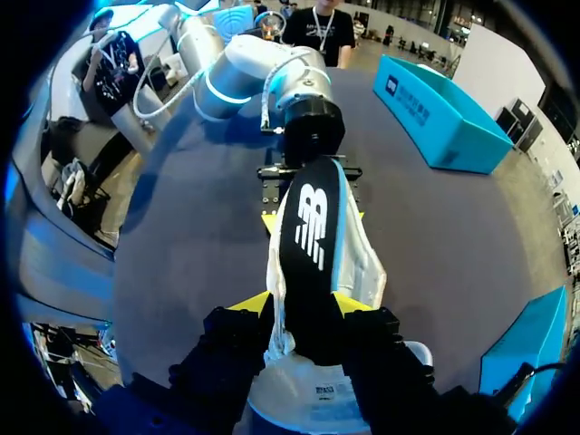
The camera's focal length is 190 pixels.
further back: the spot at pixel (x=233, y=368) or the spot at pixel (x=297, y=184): The spot at pixel (x=297, y=184).
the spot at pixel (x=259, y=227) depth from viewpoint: 26 centimetres.
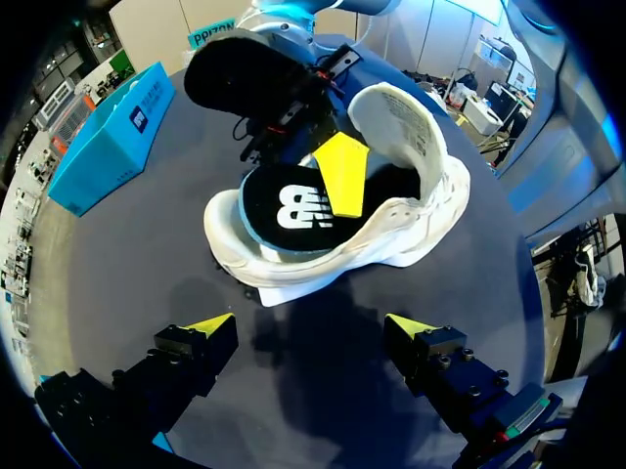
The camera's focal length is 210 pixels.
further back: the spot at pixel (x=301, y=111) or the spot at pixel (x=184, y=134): The spot at pixel (x=184, y=134).
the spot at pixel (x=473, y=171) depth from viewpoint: 26 centimetres.
